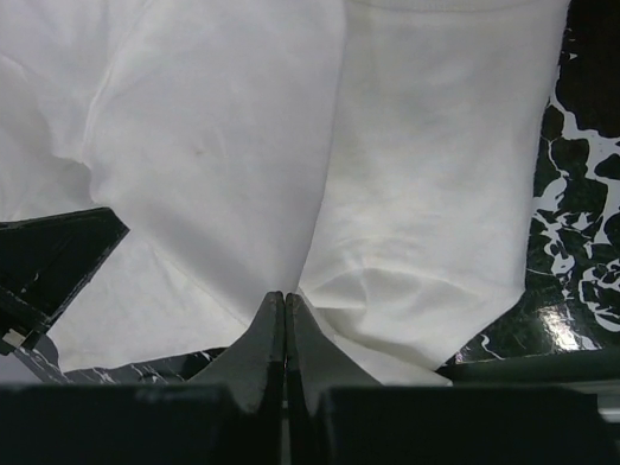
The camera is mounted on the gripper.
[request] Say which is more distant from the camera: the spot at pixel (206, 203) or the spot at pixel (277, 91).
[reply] The spot at pixel (206, 203).
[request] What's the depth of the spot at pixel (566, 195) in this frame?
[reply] 194 mm.
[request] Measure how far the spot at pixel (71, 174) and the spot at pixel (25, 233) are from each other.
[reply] 102 mm.
